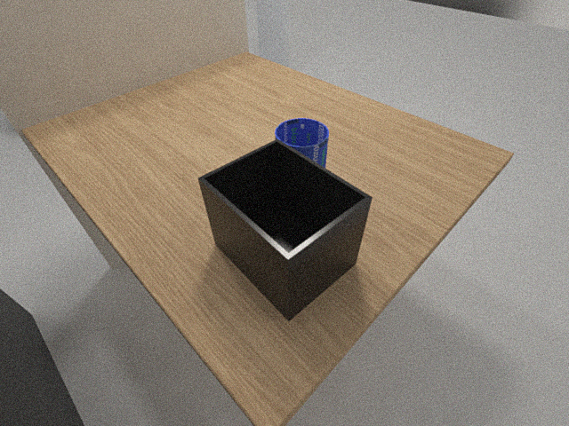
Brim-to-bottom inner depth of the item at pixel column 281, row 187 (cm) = 14.8
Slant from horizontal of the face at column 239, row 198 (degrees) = 90
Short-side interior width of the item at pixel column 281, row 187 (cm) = 14.1
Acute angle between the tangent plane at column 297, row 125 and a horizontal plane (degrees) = 90
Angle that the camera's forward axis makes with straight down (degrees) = 44
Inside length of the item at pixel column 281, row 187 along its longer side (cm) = 18.4
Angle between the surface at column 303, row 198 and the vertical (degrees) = 0
